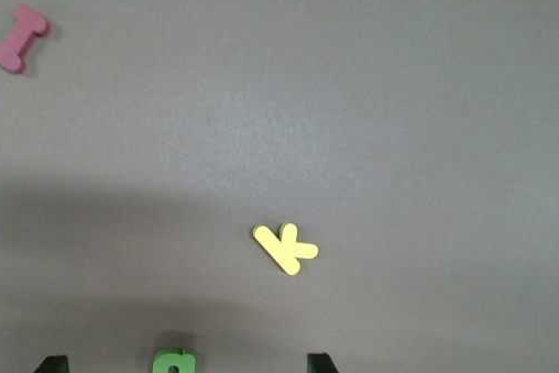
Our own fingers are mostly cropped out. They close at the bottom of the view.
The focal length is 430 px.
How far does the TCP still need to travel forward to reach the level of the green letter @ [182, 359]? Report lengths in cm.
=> 6.5 cm
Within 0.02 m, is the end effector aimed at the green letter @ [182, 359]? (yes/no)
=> no
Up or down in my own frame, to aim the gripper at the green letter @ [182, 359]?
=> down
